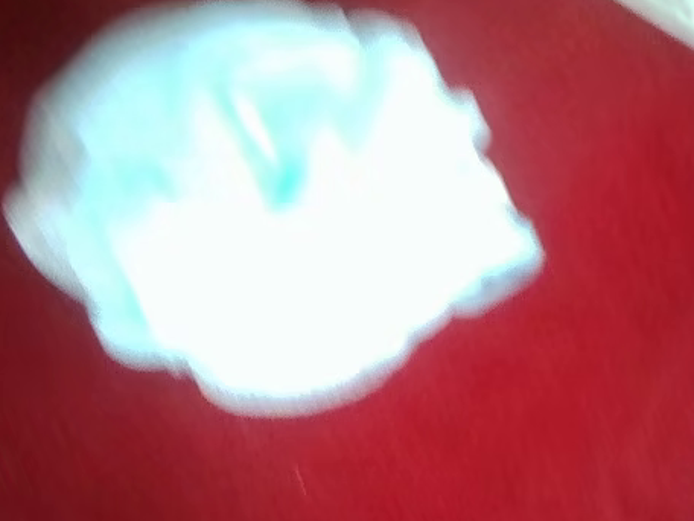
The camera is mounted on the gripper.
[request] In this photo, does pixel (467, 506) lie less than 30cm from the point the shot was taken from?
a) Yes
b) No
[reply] b) No
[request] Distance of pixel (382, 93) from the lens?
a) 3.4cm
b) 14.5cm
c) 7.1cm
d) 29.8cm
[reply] d) 29.8cm
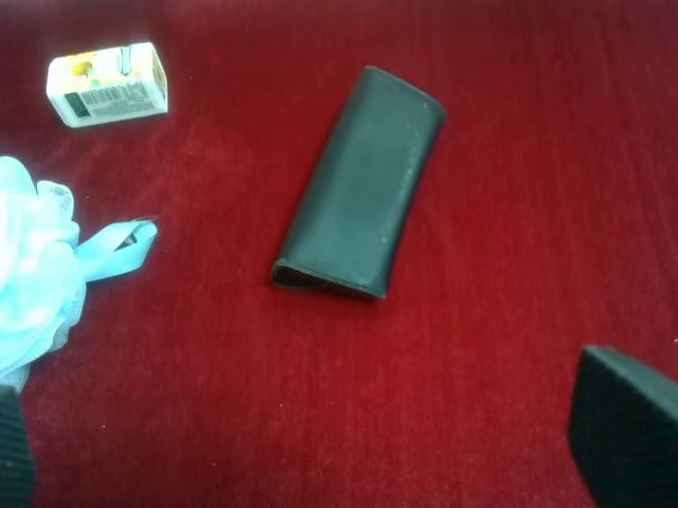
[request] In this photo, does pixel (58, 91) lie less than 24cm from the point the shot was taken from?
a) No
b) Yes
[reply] a) No
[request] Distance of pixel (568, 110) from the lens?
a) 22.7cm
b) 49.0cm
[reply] b) 49.0cm
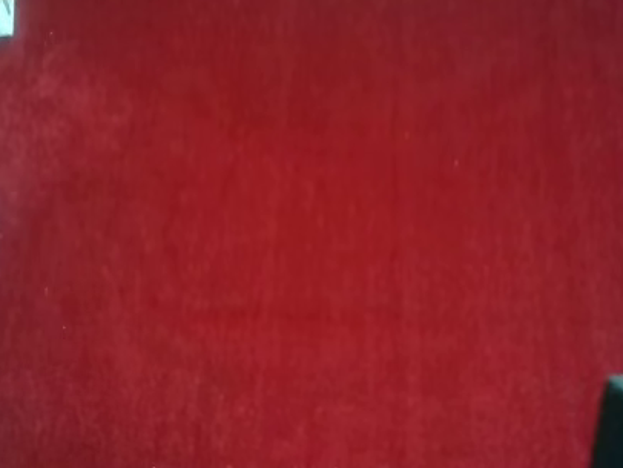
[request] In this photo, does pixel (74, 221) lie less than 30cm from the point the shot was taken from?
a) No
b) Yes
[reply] a) No
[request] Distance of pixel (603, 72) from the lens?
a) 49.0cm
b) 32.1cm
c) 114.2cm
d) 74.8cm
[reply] a) 49.0cm
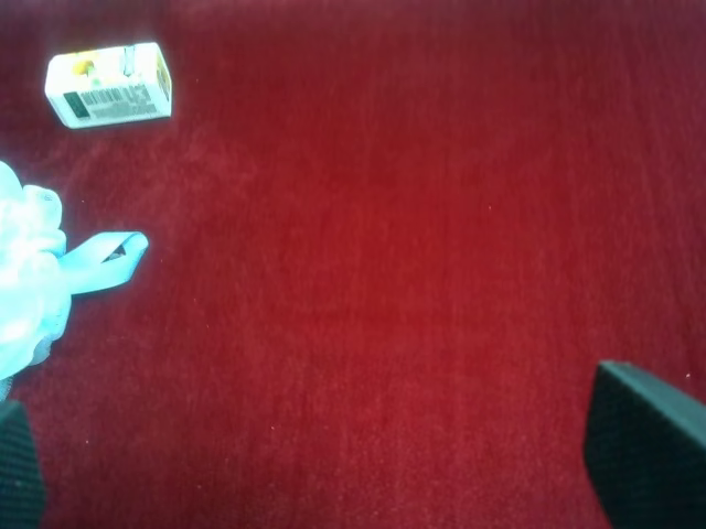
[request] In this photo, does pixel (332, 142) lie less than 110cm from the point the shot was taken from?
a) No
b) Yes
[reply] b) Yes
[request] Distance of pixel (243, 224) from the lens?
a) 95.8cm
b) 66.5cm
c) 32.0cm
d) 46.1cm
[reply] d) 46.1cm
